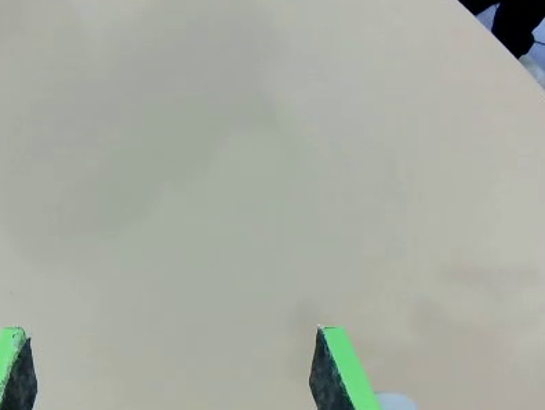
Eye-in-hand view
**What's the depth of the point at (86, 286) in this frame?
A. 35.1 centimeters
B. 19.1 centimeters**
A

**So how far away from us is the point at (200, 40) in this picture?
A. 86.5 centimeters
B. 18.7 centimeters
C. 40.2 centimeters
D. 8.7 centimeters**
C

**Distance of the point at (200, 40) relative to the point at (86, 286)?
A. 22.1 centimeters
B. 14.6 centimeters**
A

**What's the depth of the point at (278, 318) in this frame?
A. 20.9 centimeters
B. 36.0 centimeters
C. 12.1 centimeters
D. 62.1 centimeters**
B

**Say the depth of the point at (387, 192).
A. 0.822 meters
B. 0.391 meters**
B

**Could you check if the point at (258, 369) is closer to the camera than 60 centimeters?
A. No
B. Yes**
B

